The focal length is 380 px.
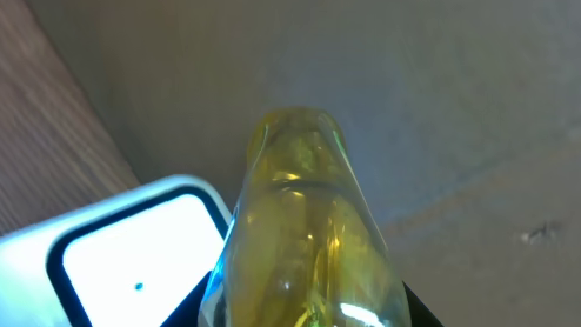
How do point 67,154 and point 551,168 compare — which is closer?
point 551,168

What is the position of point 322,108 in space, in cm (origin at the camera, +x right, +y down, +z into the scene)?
(2.0, -3.3, 23.0)

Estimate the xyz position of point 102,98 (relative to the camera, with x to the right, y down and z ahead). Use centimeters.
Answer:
(-15.1, -5.3, 31.5)

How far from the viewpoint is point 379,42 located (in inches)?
8.08

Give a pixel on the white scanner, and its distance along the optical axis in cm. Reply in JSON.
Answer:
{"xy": [118, 267], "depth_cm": 18.5}

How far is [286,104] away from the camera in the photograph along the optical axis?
0.242 m

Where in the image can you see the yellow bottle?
(308, 251)

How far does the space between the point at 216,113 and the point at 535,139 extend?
0.195 meters

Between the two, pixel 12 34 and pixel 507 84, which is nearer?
pixel 507 84

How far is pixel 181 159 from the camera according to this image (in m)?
0.294

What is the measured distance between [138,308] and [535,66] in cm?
22.0

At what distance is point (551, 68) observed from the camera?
170mm

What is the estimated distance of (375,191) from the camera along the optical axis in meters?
0.226

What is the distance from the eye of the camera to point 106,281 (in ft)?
0.586

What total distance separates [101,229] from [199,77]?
0.415 feet

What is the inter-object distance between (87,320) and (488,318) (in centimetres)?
20.5

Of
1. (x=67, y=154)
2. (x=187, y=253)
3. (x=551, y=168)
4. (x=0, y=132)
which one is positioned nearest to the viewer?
(x=551, y=168)

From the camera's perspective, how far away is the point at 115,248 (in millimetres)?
187

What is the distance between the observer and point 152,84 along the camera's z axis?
29.0 cm
